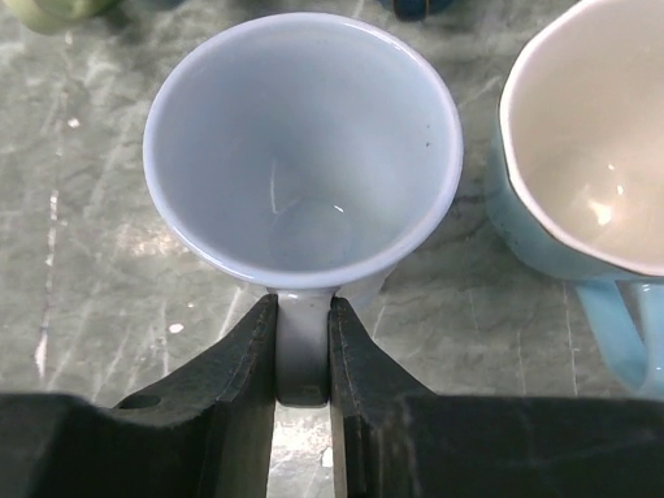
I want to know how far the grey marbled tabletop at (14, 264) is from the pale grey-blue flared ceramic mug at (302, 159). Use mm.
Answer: I'd say 217 millimeters.
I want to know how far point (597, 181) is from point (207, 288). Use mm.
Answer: I'd say 202 millimeters.
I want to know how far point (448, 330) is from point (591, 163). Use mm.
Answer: I'd say 103 millimeters.
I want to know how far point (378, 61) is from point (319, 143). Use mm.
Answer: I'd say 44 millimeters.
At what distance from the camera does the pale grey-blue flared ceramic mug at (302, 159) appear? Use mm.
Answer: Close to 191 millimeters.
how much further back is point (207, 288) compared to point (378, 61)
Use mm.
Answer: About 129 millimeters.
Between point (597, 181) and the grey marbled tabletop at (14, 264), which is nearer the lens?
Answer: Point (597, 181) is nearer the lens.
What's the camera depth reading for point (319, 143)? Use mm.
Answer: About 184 millimeters.
